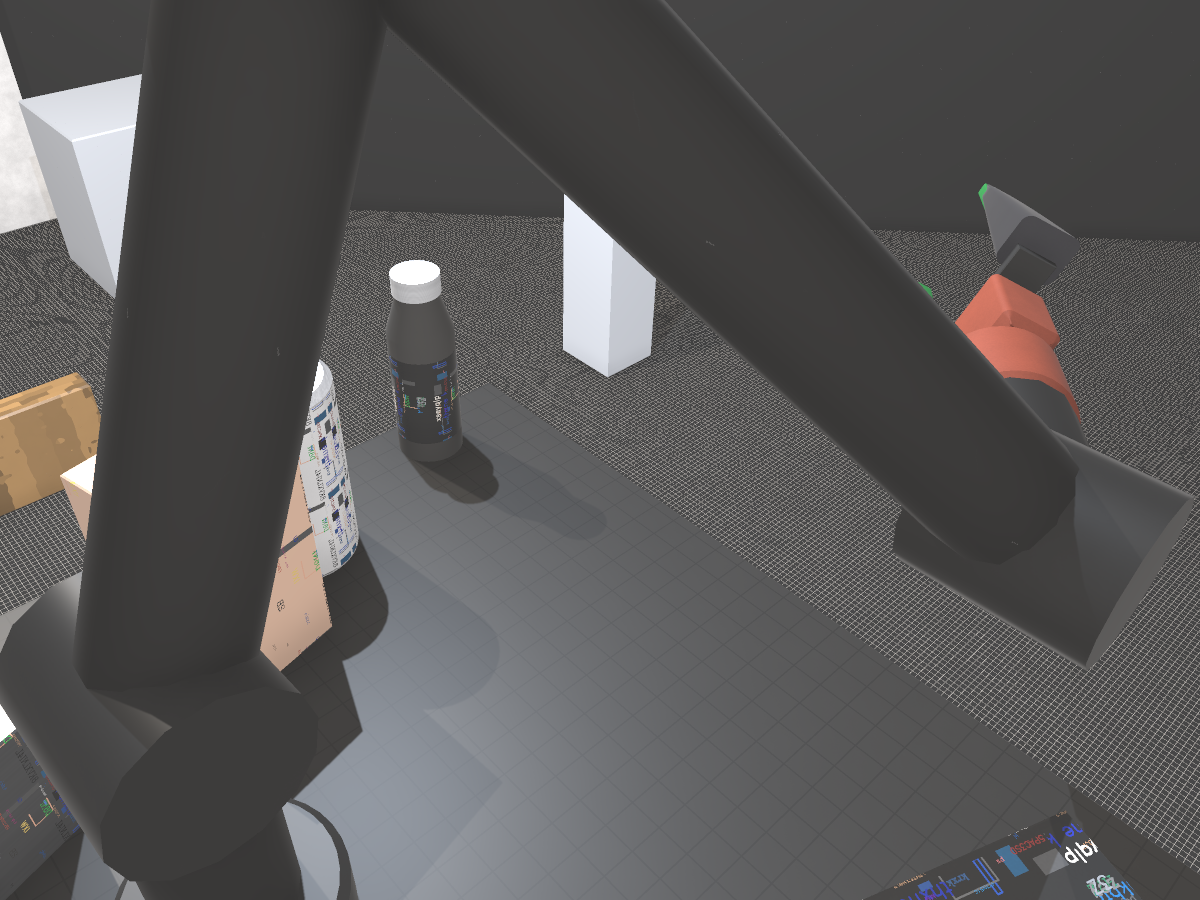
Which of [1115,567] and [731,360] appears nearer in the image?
[1115,567]

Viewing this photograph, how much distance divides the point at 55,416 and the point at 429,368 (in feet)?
5.234

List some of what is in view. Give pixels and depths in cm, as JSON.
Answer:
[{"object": "bottle", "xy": [423, 364], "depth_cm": 61.8}]

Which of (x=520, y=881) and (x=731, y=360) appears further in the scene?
(x=731, y=360)

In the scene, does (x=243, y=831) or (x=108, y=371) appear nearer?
(x=108, y=371)

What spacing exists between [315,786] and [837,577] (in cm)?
151.4

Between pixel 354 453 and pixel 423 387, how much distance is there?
0.079 m

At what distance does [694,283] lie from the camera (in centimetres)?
28.2

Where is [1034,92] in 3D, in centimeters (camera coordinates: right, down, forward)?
(118.3, -97.3, 274.6)

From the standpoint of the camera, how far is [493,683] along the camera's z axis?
1.724 ft

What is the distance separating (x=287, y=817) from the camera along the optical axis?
425 mm

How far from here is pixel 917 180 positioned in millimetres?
2912

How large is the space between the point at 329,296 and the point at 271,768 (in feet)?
0.503

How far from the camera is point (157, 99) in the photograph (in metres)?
0.234

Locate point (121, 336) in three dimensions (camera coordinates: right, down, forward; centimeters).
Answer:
(-12.3, -2.9, 25.9)

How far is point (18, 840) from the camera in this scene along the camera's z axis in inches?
16.72

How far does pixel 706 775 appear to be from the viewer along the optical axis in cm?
48.6

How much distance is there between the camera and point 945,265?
2.846 metres
